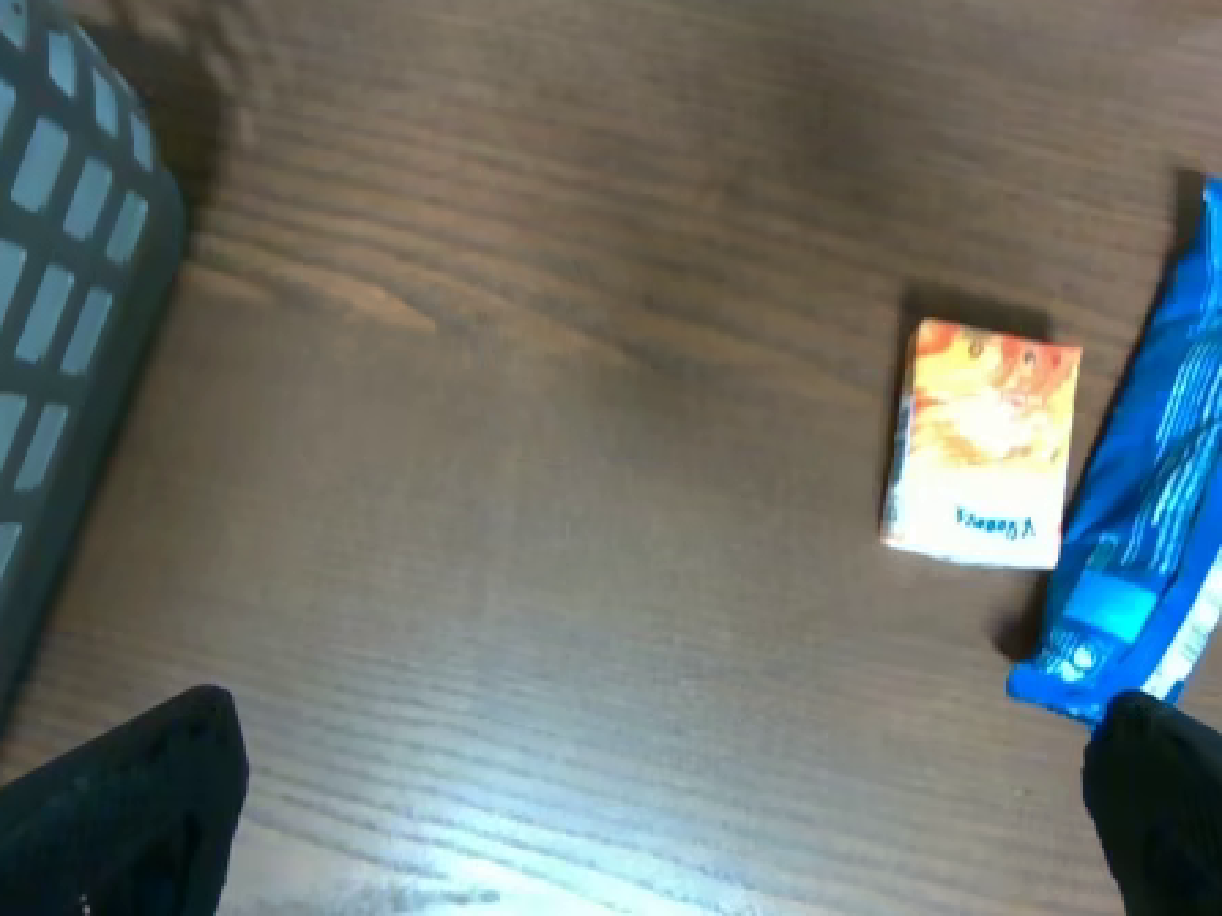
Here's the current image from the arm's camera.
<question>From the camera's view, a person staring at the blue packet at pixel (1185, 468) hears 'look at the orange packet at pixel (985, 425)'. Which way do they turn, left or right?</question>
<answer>left</answer>
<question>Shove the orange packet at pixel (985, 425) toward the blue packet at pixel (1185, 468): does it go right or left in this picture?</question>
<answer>right</answer>
